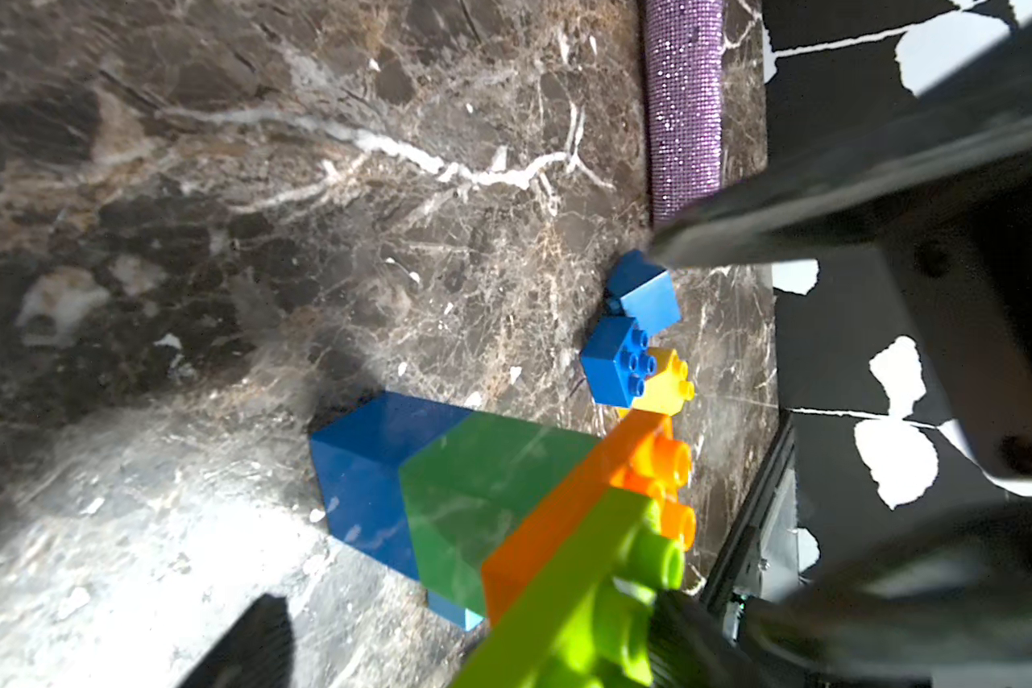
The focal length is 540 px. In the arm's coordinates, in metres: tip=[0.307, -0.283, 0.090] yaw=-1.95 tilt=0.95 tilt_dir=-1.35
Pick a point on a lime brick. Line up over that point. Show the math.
Lime brick: pixel (549, 677)
Spot straight below the gripper: (461, 613)
Error right in the picture ≈ -0.007 m (as if seen from straight overhead; perspective puts the point's pixel right of the landing spot)
Error up in the picture ≈ 0.002 m
Picture right, in the arm's axes = (cos(yaw), sin(yaw)) = (cos(-1.95), sin(-1.95)) = (-0.370, -0.929)
Picture up, in the arm's axes = (-sin(yaw), cos(yaw)) = (0.929, -0.370)
Move = error right · picture right + error up · picture up = -0.007 · (-0.370, -0.929) + 0.002 · (0.929, -0.370) = (0.004, 0.006) m
Target = tip + move = (0.307, -0.283) + (0.004, 0.006) = (0.311, -0.277) m
Distance to move = √(0.004² + 0.006²) = 0.007 m
Lined up before the move (within 0.02 m)? 0.007 < 0.02, so yes
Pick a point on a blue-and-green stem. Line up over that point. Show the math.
Blue-and-green stem: pixel (412, 482)
Spot straight below the gripper: (461, 613)
Error right in the picture ≈ 0.019 m (as if seen from straight overhead; perspective puts the point's pixel left of the landing spot)
Error up in the picture ≈ 0.012 m
Picture right, in the arm's axes = (cos(yaw), sin(yaw)) = (cos(-1.95), sin(-1.95)) = (-0.370, -0.929)
Picture up, in the arm's axes = (-sin(yaw), cos(yaw)) = (0.929, -0.370)
Move = error right · picture right + error up · picture up = 0.019 · (-0.370, -0.929) + 0.012 · (0.929, -0.370) = (0.004, -0.022) m
Target = tip + move = (0.307, -0.283) + (0.004, -0.022) = (0.311, -0.305) m
Distance to move = √(0.004² + (-0.022)²) = 0.022 m
Lined up before the move (within 0.02 m)? 0.022 ≥ 0.02, so no
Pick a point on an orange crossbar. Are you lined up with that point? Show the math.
Orange crossbar: pixel (574, 507)
Spot straight below the gripper: (461, 613)
Error right in the picture ≈ 0.021 m
Error up in the picture ≈ 0.014 m
Picture right, in the arm's axes = (cos(yaw), sin(yaw)) = (cos(-1.95), sin(-1.95)) = (-0.370, -0.929)
Picture up, in the arm's axes = (-sin(yaw), cos(yaw)) = (0.929, -0.370)
Move = error right · picture right + error up · picture up = 0.021 · (-0.370, -0.929) + 0.014 · (0.929, -0.370) = (0.005, -0.025) m
Target = tip + move = (0.307, -0.283) + (0.005, -0.025) = (0.312, -0.308) m
Distance to move = √(0.005² + (-0.025)²) = 0.025 m
Lined up (within 0.02 m)? 0.025 ≥ 0.02, so no
